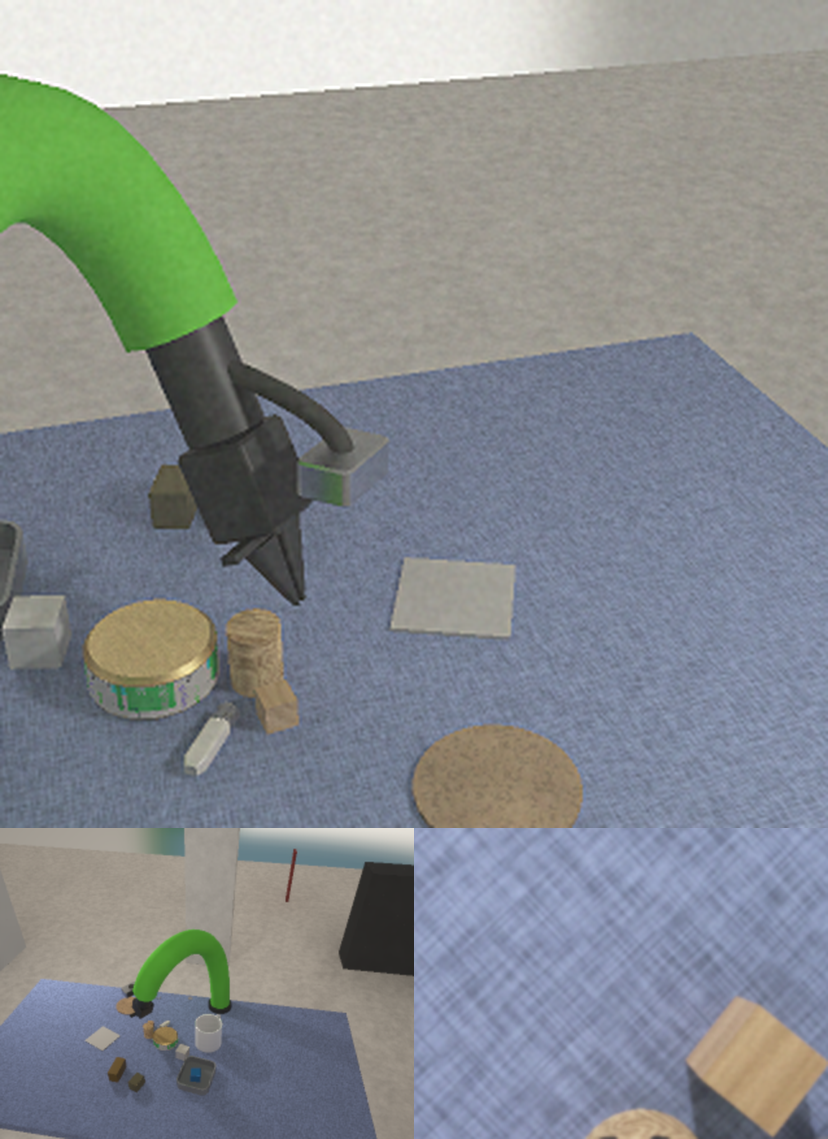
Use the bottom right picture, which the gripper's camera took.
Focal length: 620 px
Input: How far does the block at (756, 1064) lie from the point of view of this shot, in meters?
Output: 0.140
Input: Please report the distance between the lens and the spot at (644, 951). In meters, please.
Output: 0.158
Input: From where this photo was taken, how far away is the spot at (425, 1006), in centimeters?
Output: 15.5
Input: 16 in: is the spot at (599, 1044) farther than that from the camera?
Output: No.
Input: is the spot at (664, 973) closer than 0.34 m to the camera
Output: Yes.
